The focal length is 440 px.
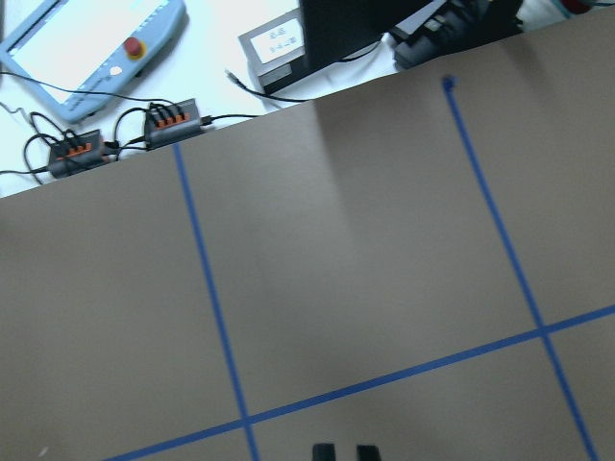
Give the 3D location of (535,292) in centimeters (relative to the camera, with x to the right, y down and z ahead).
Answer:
(29.6, 8.3, 57.9)

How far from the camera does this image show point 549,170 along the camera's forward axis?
1.995ft

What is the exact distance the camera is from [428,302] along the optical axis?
1.926 feet

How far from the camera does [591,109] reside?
24.38 inches

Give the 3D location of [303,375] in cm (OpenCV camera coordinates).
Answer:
(-0.7, 19.2, 58.3)

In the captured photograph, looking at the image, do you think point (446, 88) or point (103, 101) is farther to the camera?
point (103, 101)

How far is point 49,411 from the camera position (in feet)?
1.970

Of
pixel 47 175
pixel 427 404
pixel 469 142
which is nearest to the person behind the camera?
pixel 427 404

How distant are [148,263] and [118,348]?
12.1cm

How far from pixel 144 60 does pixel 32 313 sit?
455mm

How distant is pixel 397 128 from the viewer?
63.5 cm

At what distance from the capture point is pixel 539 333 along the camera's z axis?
0.570 metres

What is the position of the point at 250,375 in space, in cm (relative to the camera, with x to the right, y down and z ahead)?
(-7.7, 19.3, 58.8)

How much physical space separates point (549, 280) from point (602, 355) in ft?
0.362

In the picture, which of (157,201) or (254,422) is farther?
(157,201)

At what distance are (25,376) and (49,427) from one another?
0.078 metres

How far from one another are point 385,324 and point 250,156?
0.995 ft

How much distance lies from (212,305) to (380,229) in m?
0.253

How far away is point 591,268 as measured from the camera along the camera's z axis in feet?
1.902

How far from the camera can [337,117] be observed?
646 mm

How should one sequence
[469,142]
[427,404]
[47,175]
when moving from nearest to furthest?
[427,404], [469,142], [47,175]

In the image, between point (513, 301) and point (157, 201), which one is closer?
point (513, 301)

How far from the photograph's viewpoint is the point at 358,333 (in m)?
0.587
